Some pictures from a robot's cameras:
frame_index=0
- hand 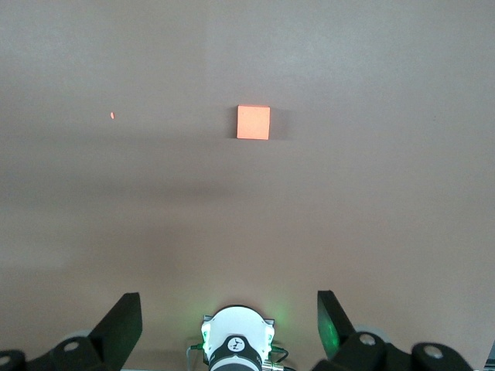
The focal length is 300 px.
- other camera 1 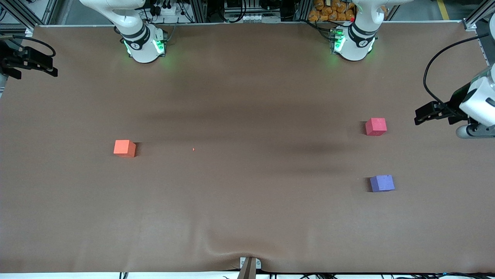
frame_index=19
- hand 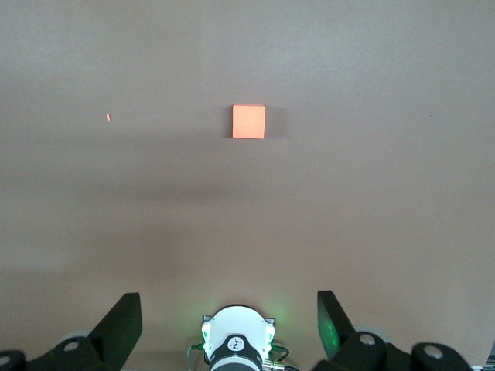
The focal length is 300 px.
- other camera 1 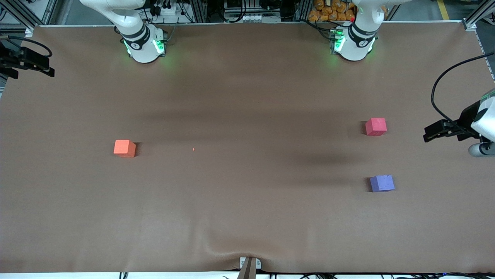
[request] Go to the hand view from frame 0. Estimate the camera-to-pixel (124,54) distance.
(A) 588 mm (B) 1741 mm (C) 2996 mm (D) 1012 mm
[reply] (A) 588 mm
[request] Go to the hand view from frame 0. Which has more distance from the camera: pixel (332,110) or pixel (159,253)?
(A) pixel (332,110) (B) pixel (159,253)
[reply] (B) pixel (159,253)
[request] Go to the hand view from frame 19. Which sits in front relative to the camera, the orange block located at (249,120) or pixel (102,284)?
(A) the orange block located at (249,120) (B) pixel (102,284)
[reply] (A) the orange block located at (249,120)
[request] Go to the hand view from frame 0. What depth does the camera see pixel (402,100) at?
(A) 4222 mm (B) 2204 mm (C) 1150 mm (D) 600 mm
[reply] (D) 600 mm
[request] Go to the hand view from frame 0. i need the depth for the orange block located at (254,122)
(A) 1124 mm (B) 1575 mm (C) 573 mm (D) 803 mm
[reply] (C) 573 mm
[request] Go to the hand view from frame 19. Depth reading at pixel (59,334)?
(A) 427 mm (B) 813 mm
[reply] (B) 813 mm
